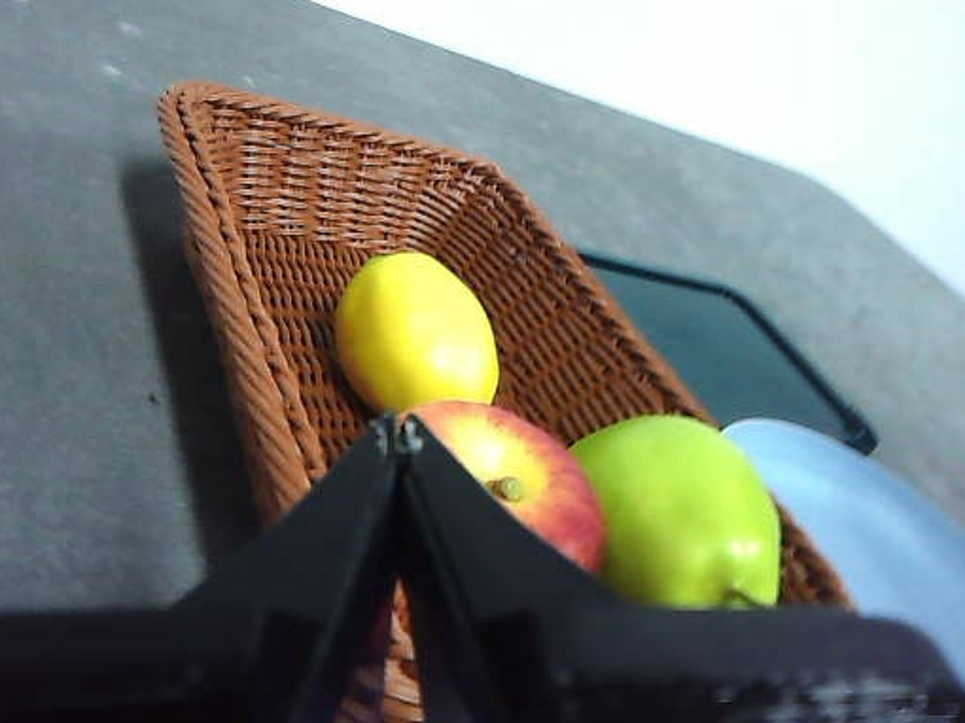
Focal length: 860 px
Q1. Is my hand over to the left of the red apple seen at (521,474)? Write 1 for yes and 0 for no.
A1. 1

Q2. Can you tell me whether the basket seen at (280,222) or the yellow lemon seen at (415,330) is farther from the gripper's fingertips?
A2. the basket

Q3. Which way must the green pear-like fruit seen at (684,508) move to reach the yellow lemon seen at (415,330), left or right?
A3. left

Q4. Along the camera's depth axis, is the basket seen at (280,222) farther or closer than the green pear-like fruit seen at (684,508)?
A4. farther

